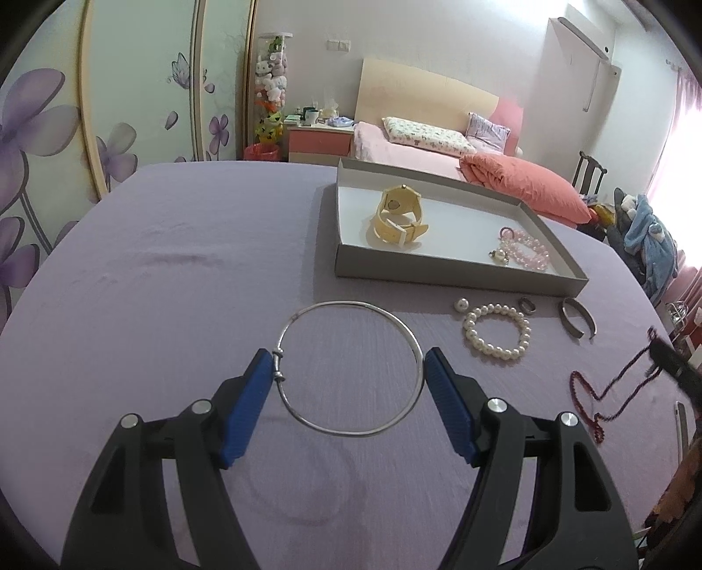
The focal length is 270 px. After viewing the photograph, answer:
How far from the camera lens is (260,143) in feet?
5.836

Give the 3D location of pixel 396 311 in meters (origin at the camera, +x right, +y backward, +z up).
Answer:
(0.038, -0.214, -0.020)

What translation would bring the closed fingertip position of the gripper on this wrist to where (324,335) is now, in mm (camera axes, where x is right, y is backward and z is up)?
(-18, -59, 0)

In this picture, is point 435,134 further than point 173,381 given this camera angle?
Yes

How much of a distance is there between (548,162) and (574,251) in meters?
2.613

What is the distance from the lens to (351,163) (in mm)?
352

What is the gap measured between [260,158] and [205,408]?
6.261ft

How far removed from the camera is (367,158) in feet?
4.364

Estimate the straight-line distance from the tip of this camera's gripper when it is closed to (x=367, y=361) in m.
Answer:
0.053

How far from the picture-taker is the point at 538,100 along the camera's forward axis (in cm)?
158.1

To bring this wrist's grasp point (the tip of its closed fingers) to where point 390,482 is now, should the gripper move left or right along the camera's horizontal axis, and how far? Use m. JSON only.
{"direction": "right", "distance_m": 0.023}

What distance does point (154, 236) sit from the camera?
237mm

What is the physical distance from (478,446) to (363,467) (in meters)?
0.094

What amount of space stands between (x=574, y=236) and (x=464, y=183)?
0.322 metres

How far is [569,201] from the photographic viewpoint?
102.2 centimetres

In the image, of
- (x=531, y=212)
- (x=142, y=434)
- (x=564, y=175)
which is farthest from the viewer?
(x=564, y=175)

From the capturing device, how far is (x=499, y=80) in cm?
152.0

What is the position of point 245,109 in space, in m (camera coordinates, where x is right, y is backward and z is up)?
(-0.813, -1.646, 1.369)

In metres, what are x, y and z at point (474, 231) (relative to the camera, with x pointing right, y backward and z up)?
(0.166, -0.330, 0.073)

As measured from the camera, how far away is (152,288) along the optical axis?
0.191 m

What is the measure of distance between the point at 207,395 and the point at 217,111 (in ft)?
5.746

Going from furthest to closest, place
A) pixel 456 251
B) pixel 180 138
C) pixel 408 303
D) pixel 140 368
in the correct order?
pixel 180 138 > pixel 456 251 > pixel 408 303 > pixel 140 368

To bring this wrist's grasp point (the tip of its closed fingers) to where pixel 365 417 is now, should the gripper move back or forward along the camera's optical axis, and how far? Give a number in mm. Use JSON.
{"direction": "forward", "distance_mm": 21}

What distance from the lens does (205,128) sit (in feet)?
3.832

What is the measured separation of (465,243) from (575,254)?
28.9 centimetres

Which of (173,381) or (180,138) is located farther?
(180,138)
